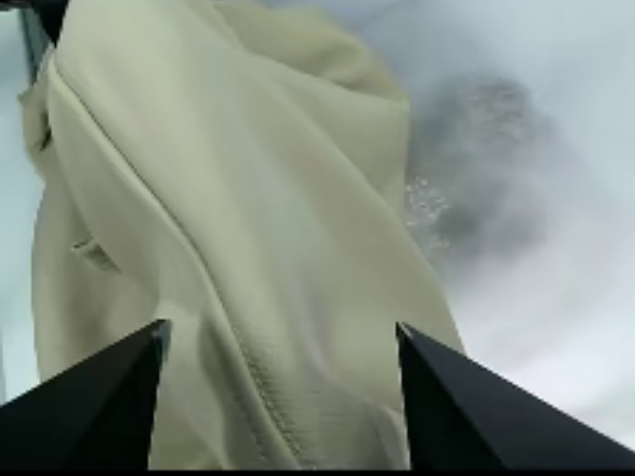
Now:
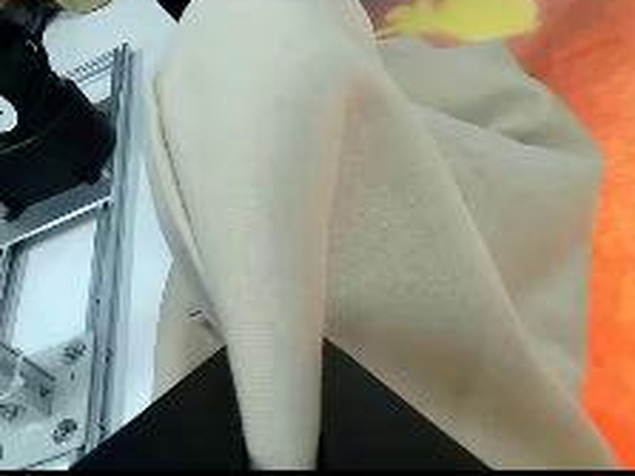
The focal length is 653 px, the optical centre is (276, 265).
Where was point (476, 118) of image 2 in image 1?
[310, 71]
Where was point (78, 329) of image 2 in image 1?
out of view
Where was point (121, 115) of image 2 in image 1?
out of view
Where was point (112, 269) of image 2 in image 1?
out of view
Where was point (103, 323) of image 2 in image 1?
out of view
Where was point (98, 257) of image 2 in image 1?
out of view
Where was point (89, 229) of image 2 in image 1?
out of view
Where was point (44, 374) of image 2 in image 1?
out of view
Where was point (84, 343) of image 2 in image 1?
out of view
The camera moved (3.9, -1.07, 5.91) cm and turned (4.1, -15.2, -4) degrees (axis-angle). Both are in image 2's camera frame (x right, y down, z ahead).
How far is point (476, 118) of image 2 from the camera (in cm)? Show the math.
Match in image 1: (310, 71)
Lens distortion: small
Corrected for the turn = (310, 71) rotated by (-4.1, 15.2, 4) degrees = (501, 121)
Parallax in x = 501 − 476 = 25 px
Pixels from centre = 501 − 276 = 225 px
Depth = (focal length × move right − pixels from centre × move ahead) / parallax = (653 × 3.9 − 225 × 5.91) / 25 = (2546.7 − 1329.75) / 25 = 1216.95 / 25 = 48.7 cm
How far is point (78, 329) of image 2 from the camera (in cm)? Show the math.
Match in image 1: out of view, so can't triangulate
Depth ≈ 64.5 cm
